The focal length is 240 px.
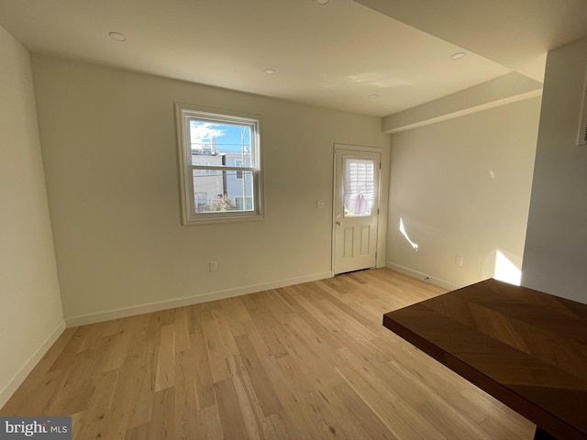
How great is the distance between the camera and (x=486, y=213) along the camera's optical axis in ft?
9.37

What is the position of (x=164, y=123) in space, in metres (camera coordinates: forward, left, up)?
(2.51, 1.36, 1.02)

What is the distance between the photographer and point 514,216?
263cm

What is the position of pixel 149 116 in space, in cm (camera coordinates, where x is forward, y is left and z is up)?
(244, 148, 106)

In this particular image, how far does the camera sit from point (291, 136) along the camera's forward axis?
315 cm

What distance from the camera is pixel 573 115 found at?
161 cm

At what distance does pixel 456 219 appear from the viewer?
3154 mm

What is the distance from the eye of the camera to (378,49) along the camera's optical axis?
1933mm

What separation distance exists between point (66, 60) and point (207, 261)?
2.29 m

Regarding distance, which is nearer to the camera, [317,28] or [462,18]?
[462,18]

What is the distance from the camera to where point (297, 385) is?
5.44 ft

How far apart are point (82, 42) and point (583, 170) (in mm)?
3755

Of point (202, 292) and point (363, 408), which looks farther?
point (202, 292)

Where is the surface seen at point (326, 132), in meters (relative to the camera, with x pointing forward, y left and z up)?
(3.39, -0.46, 1.25)

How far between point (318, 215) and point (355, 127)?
146 centimetres

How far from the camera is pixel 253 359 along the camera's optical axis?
6.28 ft

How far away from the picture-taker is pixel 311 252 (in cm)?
353

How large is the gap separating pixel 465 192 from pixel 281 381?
3.04m

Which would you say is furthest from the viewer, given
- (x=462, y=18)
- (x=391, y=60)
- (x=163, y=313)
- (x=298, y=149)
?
(x=298, y=149)

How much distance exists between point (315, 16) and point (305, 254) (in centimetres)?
267

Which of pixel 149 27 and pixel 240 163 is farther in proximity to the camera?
pixel 240 163

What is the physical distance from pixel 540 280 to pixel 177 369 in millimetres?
2828

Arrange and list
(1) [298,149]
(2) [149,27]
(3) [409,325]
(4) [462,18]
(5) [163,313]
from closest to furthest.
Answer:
(3) [409,325], (4) [462,18], (2) [149,27], (5) [163,313], (1) [298,149]
